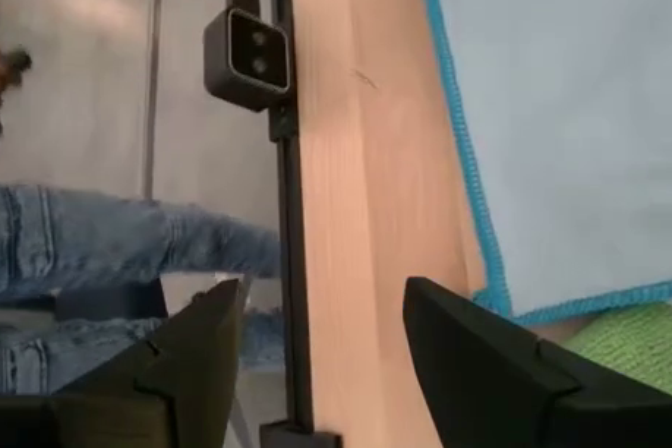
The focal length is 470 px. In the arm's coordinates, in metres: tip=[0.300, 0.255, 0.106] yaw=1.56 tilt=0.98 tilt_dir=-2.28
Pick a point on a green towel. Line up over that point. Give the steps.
Green towel: pixel (646, 340)
Spot straight below the gripper: (521, 304)
Gap right in the picture ≈ 0.038 m
Gap up in the picture ≈ -0.012 m
Picture right, in the arm's axes = (cos(yaw), sin(yaw)) = (cos(1.56), sin(1.56)) = (0.011, 1.000)
Picture up, in the arm's axes = (-sin(yaw), cos(yaw)) = (-1.000, 0.011)
Move = gap right × picture right + gap up × picture up = 0.038 × (0.011, 1.000) + (-0.012) × (-1.000, 0.011) = (0.012, 0.038) m
New position = tip + move = (0.300, 0.255) + (0.012, 0.038) = (0.312, 0.293) m
Length of the move = √(0.012² + 0.038²) = 0.040 m
Already lined up (within 0.02 m)? 0.040 ≥ 0.02, so no
